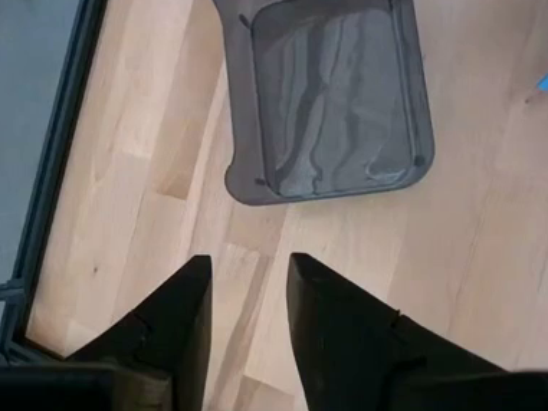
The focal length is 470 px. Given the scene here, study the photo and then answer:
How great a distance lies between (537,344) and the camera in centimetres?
35.5

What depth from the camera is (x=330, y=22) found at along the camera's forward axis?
0.404 m

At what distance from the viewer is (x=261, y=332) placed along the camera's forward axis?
0.407m

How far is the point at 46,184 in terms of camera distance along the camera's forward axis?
0.461 metres

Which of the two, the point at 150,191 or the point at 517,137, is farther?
the point at 150,191

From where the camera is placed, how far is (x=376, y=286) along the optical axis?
0.385 meters

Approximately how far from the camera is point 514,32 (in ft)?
1.204

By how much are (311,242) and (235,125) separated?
11.7 centimetres

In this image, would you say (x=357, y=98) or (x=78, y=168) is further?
(x=78, y=168)

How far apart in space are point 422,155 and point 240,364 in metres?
0.230

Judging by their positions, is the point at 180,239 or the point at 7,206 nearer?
the point at 180,239

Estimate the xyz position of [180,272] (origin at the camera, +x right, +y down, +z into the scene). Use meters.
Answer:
(-0.019, 0.014, 0.093)

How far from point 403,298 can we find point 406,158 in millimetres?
109

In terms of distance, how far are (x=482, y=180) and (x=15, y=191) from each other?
1637 millimetres

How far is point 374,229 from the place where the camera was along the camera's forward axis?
1.270 ft

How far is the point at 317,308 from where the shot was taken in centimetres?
8.6

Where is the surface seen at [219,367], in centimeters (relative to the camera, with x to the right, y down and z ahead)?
(-5.0, 14.5, 41.5)
